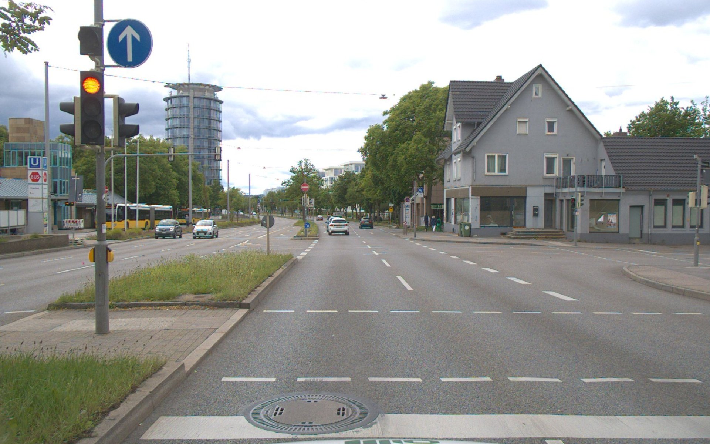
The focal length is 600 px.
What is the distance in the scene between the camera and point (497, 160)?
144 ft

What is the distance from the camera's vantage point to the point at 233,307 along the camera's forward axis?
9.74 meters

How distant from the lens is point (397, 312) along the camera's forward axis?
384 inches

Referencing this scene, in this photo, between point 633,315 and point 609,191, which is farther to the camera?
point 609,191

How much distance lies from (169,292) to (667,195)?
38586 mm

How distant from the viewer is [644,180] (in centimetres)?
4039

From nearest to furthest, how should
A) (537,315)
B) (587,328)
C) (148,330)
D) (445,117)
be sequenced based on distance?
(148,330) < (587,328) < (537,315) < (445,117)

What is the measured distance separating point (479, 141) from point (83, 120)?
127 feet

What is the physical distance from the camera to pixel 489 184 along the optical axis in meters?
43.8

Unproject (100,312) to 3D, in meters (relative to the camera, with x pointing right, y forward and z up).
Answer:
(-4.05, 9.27, -1.40)

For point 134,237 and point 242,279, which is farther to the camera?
point 134,237

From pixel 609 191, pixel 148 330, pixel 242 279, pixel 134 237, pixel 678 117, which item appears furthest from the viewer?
pixel 678 117

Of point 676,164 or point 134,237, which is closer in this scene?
point 676,164

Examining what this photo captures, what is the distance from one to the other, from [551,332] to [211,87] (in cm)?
3387

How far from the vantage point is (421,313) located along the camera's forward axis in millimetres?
9879

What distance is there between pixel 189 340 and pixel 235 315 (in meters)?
1.83

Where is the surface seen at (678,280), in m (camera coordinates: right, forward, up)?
(7.69, 14.45, -1.43)

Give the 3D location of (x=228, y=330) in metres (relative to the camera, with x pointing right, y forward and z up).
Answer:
(-1.72, 7.76, -1.39)

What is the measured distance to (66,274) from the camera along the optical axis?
16869 millimetres

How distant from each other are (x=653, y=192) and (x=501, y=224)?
1031 centimetres

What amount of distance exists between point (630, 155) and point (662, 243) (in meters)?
6.27

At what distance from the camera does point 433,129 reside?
2320 inches

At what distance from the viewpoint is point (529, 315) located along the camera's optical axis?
9737 mm
